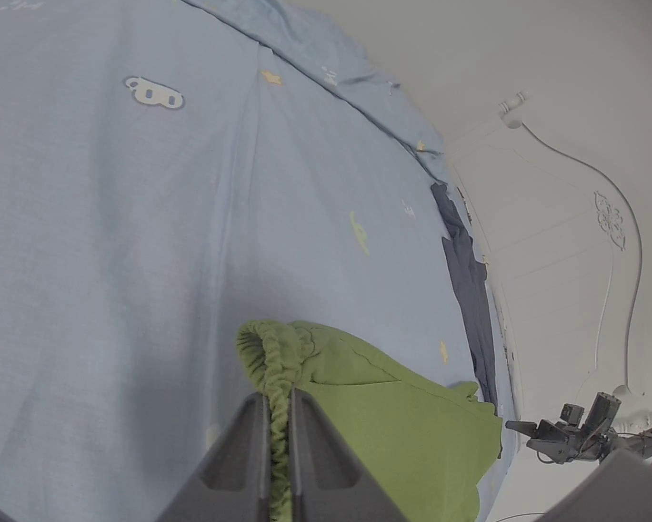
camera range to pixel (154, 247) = 11.1 cm
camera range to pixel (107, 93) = 11.1 cm
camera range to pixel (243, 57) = 25.4 cm
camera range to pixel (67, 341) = 6.6 cm
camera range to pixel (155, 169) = 12.5 cm
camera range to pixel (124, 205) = 10.5 cm
